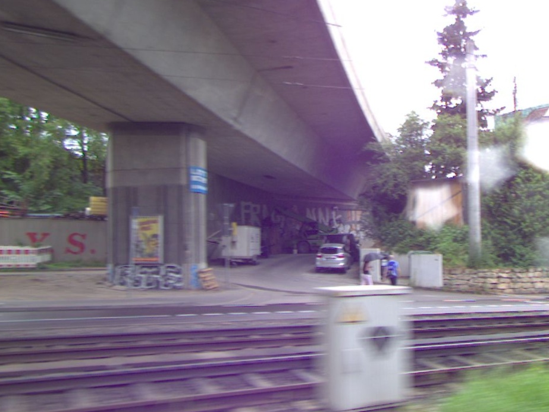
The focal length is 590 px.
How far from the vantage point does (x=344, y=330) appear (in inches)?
163

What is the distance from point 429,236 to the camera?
32.2 metres

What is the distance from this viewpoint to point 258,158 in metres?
35.0

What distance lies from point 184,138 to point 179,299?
305 inches

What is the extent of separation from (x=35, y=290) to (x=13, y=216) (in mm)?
14086

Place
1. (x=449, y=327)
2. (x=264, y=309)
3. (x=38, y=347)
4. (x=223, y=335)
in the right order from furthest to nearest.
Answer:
(x=264, y=309)
(x=449, y=327)
(x=223, y=335)
(x=38, y=347)

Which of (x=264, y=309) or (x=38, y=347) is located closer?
(x=38, y=347)

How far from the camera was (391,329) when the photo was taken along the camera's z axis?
430 centimetres

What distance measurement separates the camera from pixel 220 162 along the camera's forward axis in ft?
124

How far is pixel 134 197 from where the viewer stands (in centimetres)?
2430

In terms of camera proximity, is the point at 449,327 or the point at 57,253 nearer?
the point at 449,327

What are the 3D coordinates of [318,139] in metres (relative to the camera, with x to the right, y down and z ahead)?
(2.95, -4.19, 38.73)

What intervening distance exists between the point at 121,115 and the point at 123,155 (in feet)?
5.01

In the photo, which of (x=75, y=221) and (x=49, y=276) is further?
(x=75, y=221)

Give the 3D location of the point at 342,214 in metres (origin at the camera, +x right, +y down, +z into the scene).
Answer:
(6.93, 0.85, 58.20)

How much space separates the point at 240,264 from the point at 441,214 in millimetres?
12329

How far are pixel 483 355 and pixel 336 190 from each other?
4548cm

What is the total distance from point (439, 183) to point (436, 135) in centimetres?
467

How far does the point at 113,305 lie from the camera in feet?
56.9

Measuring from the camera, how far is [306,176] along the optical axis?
144 feet

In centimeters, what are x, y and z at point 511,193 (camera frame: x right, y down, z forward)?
(1206, -64, 2892)

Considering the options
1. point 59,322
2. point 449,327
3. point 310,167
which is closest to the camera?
point 449,327

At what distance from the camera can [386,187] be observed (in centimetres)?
3395
